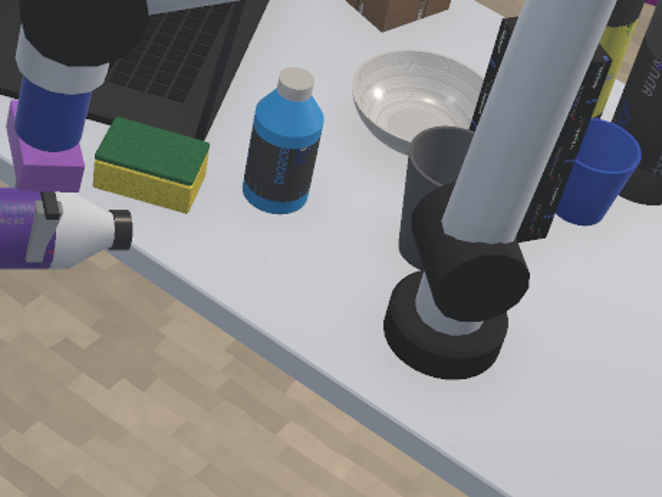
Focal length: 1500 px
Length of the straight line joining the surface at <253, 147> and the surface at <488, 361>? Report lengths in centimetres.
~28 centimetres
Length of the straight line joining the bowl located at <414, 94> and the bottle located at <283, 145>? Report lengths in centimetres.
~24 centimetres
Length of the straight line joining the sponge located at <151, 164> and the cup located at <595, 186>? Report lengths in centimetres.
~40 centimetres
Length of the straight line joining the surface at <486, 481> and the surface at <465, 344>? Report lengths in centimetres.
~12 centimetres
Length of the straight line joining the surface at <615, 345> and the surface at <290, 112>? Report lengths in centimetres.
~34 centimetres
